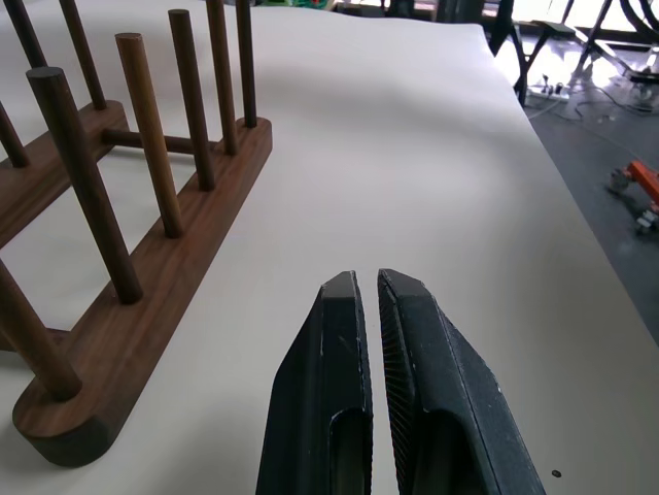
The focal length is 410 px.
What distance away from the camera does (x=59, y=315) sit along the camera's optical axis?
16.3 centimetres

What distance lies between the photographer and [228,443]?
0.130 m

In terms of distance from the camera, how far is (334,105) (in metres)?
0.340

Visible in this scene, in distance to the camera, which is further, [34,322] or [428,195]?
[428,195]

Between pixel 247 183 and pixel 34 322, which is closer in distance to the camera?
pixel 34 322

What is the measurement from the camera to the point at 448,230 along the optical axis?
0.223 meters

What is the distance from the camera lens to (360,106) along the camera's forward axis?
0.342m

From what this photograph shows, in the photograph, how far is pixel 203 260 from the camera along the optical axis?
0.594ft

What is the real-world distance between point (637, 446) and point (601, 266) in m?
0.098

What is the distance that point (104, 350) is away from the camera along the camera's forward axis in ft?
0.436

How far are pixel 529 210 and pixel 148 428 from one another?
0.226m

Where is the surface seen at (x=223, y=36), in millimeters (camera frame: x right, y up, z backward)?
(-53, 107, -205)

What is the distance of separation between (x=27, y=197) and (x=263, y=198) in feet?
0.389

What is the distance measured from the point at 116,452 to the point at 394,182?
199 millimetres

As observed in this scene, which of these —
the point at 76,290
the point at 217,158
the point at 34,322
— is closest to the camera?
the point at 34,322

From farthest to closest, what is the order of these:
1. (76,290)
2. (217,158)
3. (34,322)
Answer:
(217,158)
(76,290)
(34,322)

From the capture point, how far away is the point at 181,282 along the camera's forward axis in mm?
163

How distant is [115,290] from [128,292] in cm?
1.0

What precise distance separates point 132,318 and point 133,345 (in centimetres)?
1.3

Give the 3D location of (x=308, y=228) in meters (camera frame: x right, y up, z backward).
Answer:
(-0.011, 0.010, -0.217)

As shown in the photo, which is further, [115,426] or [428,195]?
[428,195]

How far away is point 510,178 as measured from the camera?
27.0 cm

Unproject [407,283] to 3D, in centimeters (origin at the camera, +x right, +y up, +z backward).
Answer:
(1.7, -0.8, -8.9)
